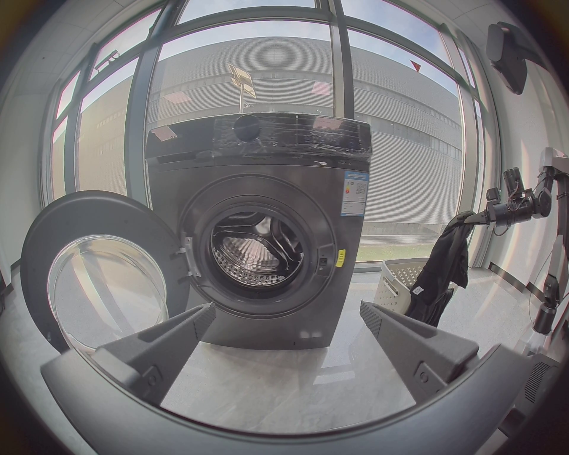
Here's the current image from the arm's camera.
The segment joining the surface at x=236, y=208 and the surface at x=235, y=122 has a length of 7.9 inches.
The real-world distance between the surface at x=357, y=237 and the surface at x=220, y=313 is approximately 20.0 inches.
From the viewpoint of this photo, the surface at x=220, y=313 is 18.5 inches away.
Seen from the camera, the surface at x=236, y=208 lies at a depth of 14.3 inches.
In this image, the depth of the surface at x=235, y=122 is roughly 11.5 inches.
